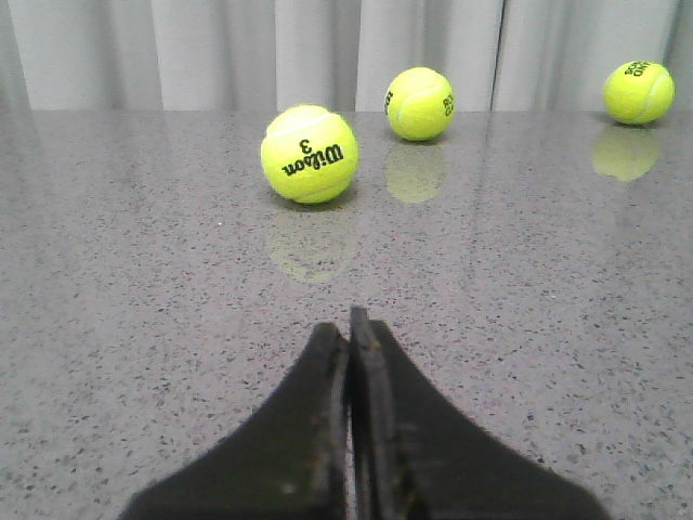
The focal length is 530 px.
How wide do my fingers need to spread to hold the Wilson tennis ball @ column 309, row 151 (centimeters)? approximately 6.8 cm
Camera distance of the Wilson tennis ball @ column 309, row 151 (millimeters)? approximately 360 mm
